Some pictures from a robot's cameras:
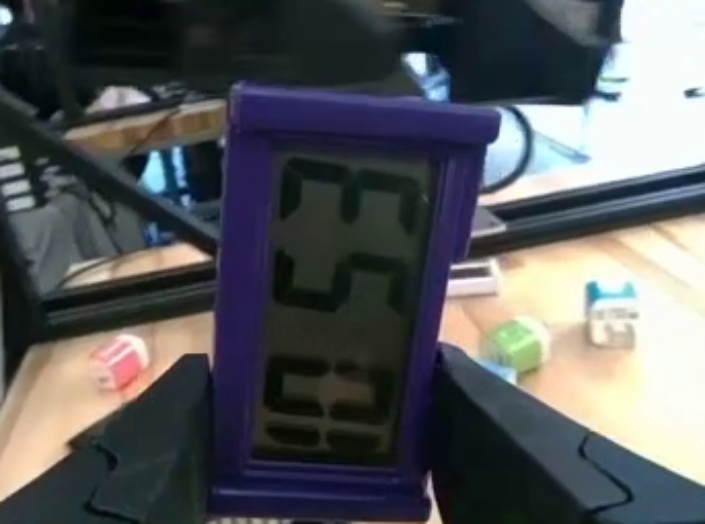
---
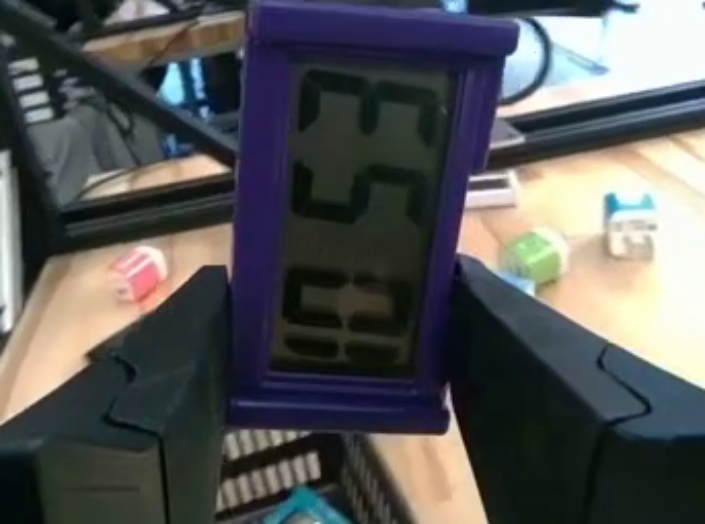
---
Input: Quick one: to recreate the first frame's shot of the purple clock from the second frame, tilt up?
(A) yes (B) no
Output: A
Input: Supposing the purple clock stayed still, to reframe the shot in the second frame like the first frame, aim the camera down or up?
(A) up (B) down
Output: A
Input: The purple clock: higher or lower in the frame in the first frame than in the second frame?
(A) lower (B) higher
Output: A
